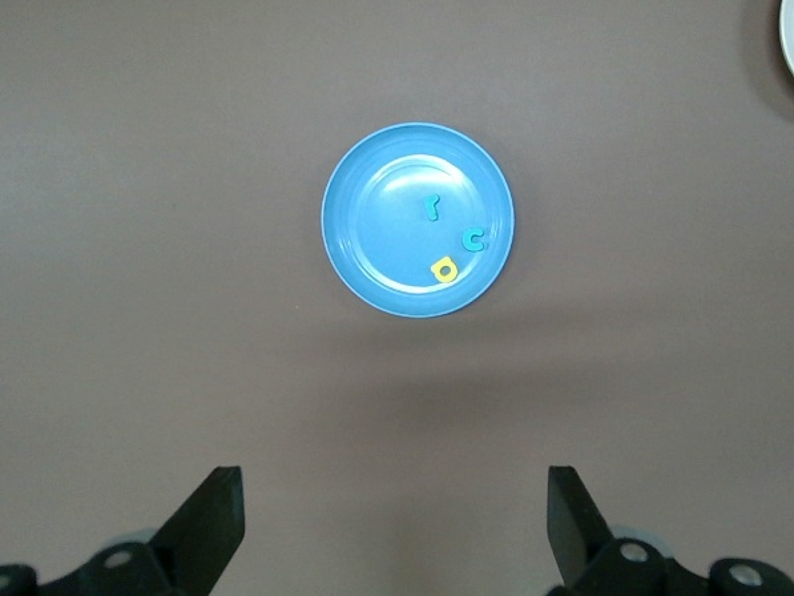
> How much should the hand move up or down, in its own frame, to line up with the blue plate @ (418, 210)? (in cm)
up: 10.4
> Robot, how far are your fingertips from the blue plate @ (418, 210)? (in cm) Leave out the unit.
40.3
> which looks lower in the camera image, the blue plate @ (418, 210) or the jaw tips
the jaw tips
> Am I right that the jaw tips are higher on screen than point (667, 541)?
yes
